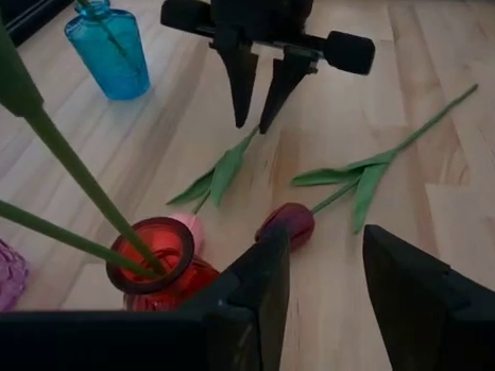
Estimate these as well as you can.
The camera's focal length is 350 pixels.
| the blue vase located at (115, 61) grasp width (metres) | 0.07 |
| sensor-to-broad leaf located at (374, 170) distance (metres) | 0.32 |
